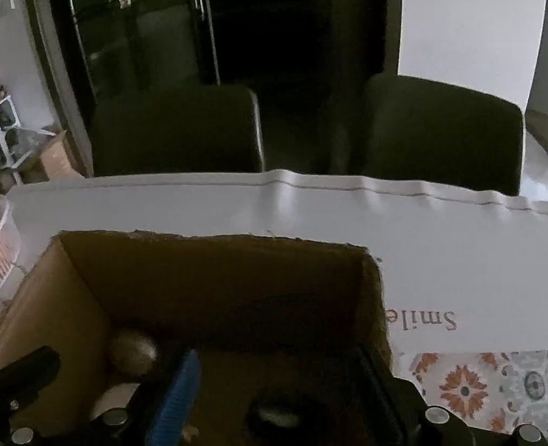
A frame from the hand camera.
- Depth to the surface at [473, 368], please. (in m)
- About 0.266 metres.
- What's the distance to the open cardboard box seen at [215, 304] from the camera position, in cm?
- About 24.3 centimetres.
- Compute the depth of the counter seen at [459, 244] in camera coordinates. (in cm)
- About 39.5 centimetres.
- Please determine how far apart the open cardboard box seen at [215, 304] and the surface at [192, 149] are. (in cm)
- About 40.5 centimetres.
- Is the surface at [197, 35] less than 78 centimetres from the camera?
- Nope.
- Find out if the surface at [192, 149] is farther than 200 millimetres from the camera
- Yep.
